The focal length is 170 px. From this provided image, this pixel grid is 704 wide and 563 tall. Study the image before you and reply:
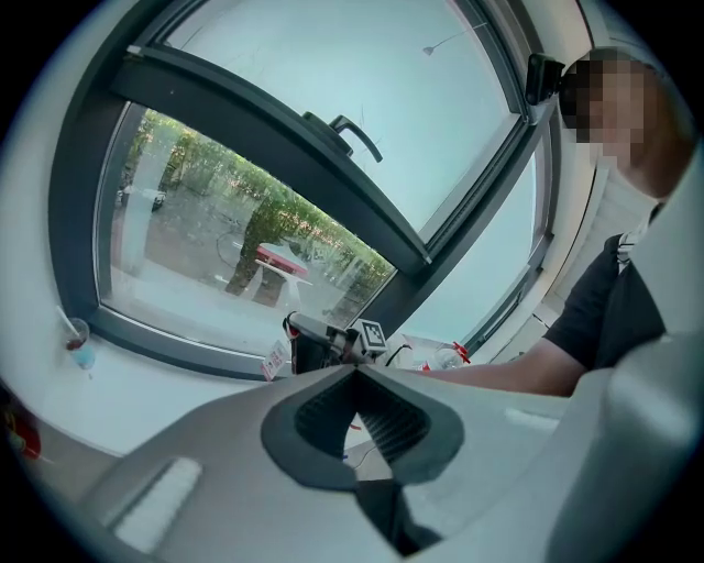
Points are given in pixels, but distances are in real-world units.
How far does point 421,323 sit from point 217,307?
967 mm

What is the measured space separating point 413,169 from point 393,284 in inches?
14.54

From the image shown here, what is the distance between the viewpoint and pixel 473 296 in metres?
1.021

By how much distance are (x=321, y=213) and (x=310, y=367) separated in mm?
357

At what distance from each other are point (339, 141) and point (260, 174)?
186mm

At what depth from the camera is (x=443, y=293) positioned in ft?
2.651

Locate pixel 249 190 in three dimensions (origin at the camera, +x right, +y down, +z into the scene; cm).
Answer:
(-23.6, -20.5, 31.5)

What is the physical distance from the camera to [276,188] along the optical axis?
1.094 feet

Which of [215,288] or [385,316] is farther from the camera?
[385,316]

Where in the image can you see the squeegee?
(276, 264)

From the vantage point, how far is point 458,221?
44.9cm

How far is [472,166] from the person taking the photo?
17.26 inches

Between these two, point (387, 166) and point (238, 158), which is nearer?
point (238, 158)

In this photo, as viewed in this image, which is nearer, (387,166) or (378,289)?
(387,166)

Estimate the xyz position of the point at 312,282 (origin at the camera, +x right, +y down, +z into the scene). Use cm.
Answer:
(-12.6, 0.5, 51.5)

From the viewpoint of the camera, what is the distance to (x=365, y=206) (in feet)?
1.118

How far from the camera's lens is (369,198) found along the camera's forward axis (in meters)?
0.316

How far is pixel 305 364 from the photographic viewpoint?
278 millimetres
